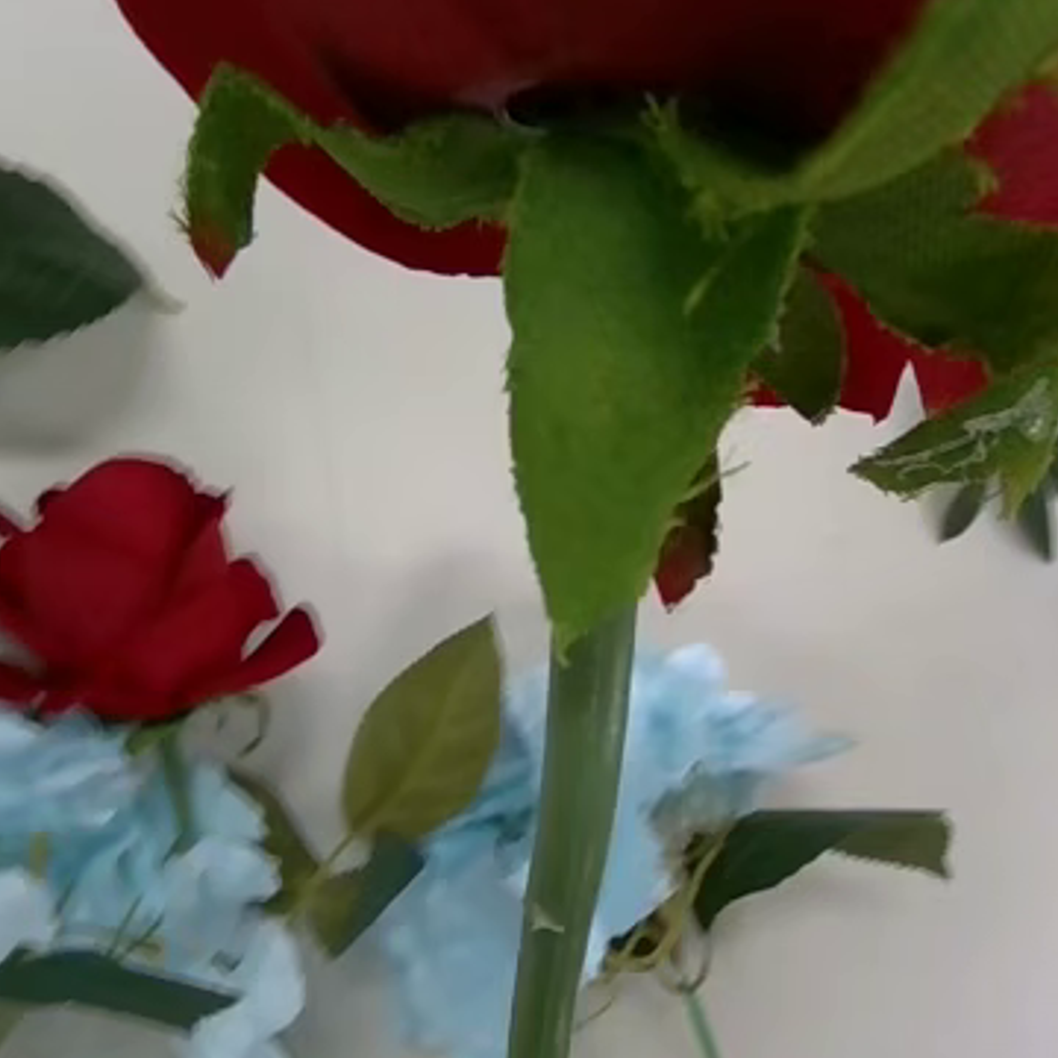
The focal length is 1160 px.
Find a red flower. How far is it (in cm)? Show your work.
Pixel: (121, 589)
Edge pixels: (81, 477), (167, 718)
Size in the image = √((167 - 81)² + (718 - 477)²) = 256 px
Physical size ≈ 6.3 cm
Depth = focal length × physical size / size in the image = 1160 × 6.3 / 256 = 28.5 cm
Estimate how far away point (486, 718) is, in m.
0.34
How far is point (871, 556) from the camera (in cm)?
50.9
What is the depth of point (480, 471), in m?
0.42
